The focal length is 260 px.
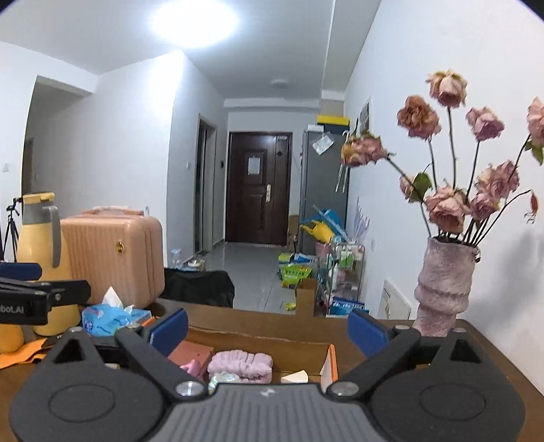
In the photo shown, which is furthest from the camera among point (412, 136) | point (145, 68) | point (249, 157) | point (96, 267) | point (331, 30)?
point (249, 157)

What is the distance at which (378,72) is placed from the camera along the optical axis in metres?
1.676

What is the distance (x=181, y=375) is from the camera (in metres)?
0.057

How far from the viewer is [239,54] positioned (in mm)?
2769

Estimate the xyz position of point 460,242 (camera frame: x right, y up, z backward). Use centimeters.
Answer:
(38.6, -3.3, -43.9)

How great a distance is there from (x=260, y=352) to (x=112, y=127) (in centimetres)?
331.8

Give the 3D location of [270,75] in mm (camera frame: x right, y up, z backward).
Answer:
(-12, 2109, -3414)

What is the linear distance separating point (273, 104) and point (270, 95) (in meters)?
0.195

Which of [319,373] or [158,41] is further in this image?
[158,41]

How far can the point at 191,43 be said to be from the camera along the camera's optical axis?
2.404 meters

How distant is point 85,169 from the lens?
277.7 centimetres

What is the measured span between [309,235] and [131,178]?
7.228 feet

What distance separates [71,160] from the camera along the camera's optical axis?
278.8 centimetres

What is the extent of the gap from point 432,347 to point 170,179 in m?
3.016

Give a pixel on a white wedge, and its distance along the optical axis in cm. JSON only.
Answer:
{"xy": [297, 376], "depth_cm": 36.7}

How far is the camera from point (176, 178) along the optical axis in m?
2.963

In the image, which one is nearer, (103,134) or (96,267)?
(96,267)

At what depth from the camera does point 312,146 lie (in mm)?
2977
